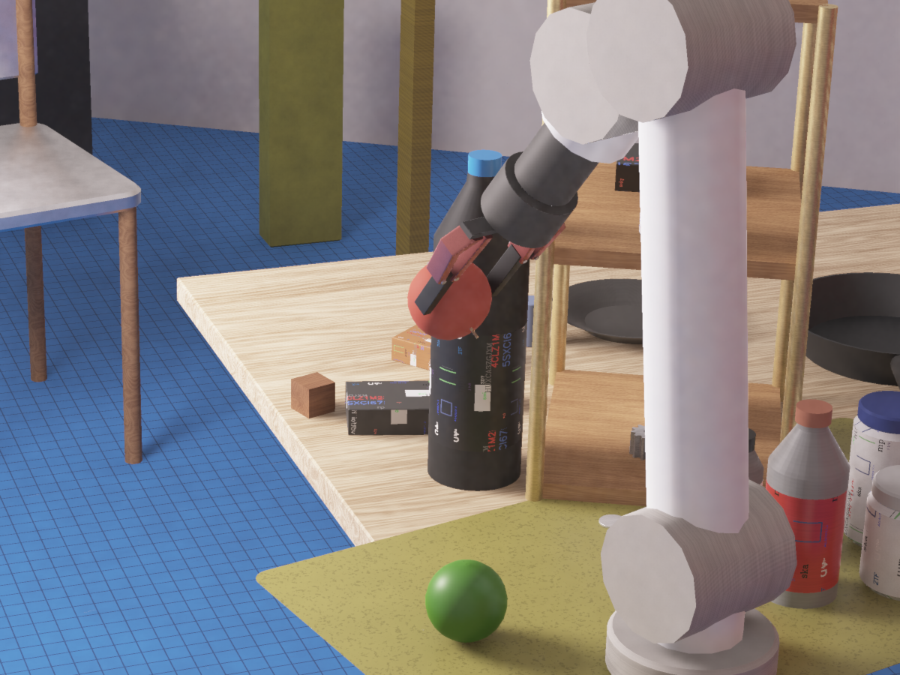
Q: What is the depth value of the surface at (598, 413)? (in feet)
A: 7.5
Q: Looking at this photo, what's the depth of the box at (387, 407)? (in feet)
A: 7.4
Q: Give the depth of the block at (313, 395) relative to the camera. (in feet)
A: 7.5
Q: Where along the depth axis is the bottle at (480, 366), counting from the camera? (in feet)
A: 6.9
Q: Estimate the distance from the camera to the surface at (403, 348). (in feet)
A: 8.0
Q: How much farther from the camera is the surface at (830, 202) than the surface at (765, 459)? (in feet)
A: 9.4
Q: The surface at (598, 0) and the surface at (528, 458): which of them is farther from the lens?
A: surface at (528, 458)
Q: Need depth of the surface at (500, 173) from the camera. (in feet)
A: 6.2
